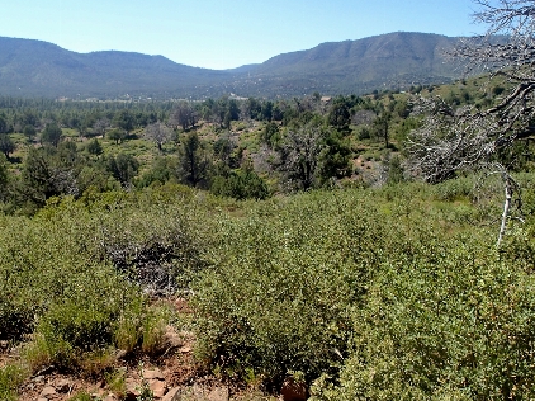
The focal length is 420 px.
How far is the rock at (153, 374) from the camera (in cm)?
483.6
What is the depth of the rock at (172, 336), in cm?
557.4
